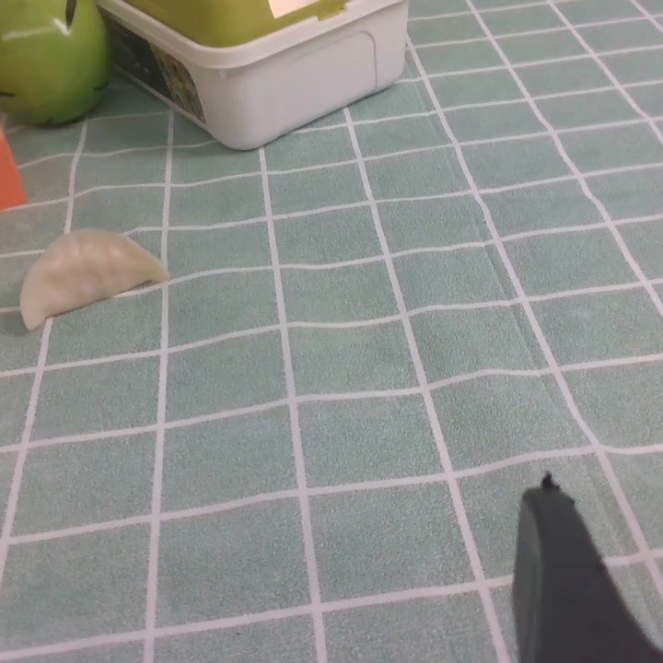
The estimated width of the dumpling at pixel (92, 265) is 3.0 centimeters.
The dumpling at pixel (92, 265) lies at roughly 34.3 centimeters from the camera.
